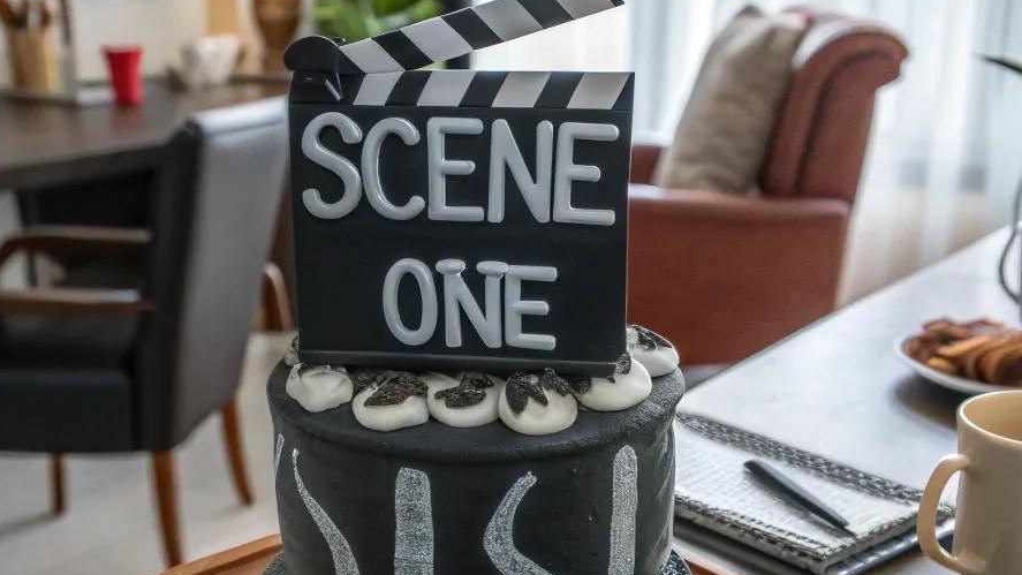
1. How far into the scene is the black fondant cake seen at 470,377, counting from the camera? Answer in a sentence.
The black fondant cake seen at 470,377 sits 0.75 m from the camera.
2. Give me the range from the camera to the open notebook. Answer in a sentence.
The estimated depth of the open notebook from the camera is 0.91 m.
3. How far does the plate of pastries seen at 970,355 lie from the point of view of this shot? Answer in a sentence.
The plate of pastries seen at 970,355 has a depth from the camera of 1.13 m.
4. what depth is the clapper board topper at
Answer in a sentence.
The picture puts the clapper board topper at a depth of 0.74 m.
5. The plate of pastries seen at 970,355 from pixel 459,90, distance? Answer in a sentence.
The segment joining the plate of pastries seen at 970,355 and pixel 459,90 has a length of 0.53 m.
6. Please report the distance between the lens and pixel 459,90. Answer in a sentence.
In camera coordinates, pixel 459,90 has a depth of 0.74 m.
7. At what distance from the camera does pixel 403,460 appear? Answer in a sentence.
In this image, the depth of pixel 403,460 is roughly 0.71 m.
